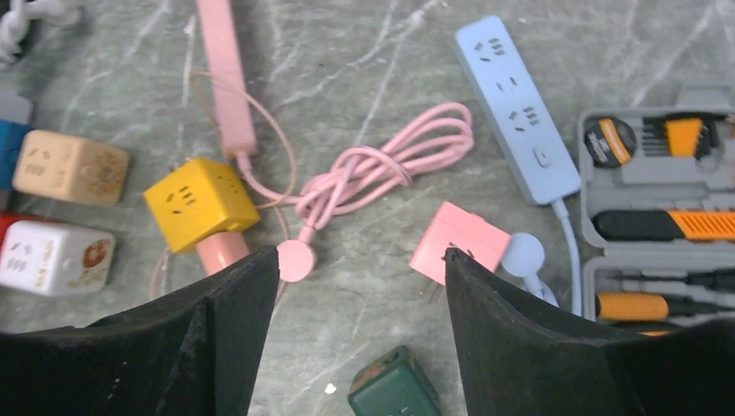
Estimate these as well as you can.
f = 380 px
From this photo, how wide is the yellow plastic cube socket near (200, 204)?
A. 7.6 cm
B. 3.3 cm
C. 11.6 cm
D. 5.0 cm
A

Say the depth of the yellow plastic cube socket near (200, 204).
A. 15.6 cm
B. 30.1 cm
B

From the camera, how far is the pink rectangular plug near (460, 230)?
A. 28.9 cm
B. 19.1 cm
A

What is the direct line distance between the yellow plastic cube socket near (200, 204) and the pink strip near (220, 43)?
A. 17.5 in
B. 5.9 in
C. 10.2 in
B

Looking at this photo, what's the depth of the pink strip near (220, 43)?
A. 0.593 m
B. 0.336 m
B

